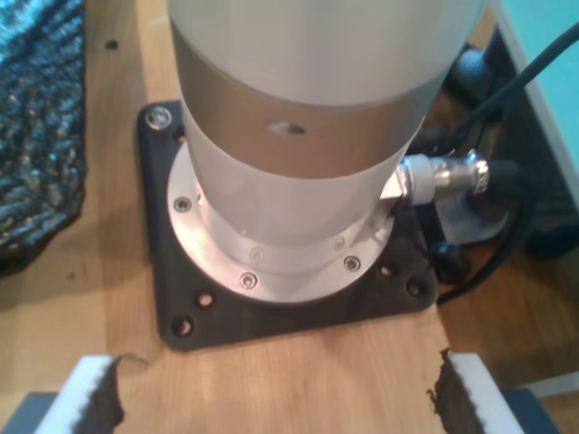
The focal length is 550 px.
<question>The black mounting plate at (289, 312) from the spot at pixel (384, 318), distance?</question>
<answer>5.3cm</answer>
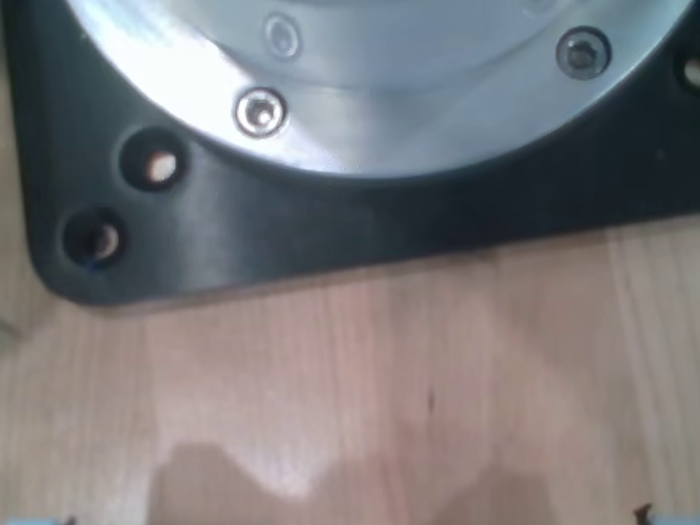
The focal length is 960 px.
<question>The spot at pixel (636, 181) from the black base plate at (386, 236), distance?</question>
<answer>4.3cm</answer>
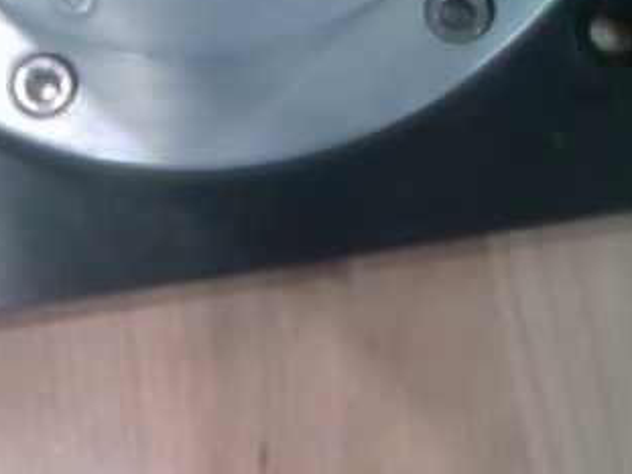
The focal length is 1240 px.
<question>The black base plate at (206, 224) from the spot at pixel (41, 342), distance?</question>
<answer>3.2cm</answer>
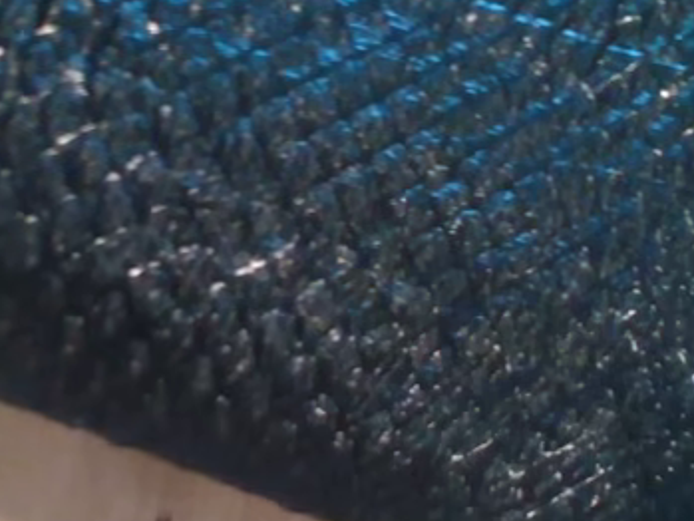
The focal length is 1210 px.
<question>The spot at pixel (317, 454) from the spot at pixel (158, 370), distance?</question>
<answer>3.5cm</answer>
